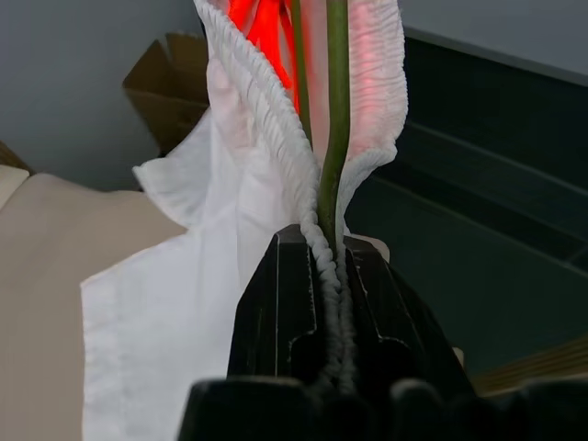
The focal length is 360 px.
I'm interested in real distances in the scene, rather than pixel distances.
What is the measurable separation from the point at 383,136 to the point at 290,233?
4.9cm

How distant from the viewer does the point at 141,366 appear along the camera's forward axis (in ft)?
1.070

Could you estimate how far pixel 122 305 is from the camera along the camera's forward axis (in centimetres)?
35.7

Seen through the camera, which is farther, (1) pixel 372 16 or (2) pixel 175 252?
(2) pixel 175 252

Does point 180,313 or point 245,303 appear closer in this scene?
point 245,303

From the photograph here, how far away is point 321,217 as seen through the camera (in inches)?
3.20

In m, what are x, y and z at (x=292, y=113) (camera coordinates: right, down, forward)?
(0.001, -0.030, 0.106)

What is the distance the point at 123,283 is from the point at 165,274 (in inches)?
1.94

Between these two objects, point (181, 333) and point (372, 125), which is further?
point (181, 333)

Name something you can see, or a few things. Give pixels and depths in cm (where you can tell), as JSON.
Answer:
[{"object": "shorts", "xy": [184, 304], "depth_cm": 33.0}, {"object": "thin wire hanger", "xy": [333, 109]}]

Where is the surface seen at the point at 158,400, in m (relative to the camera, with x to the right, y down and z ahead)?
(-0.111, 0.155, 0.305)

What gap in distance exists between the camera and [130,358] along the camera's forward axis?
13.10 inches

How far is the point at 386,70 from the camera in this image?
120 mm

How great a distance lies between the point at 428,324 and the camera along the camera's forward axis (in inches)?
2.52

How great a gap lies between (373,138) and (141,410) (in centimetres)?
31.6

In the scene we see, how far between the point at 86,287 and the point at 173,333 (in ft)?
0.390

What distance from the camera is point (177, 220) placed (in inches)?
15.30

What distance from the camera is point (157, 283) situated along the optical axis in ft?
1.180
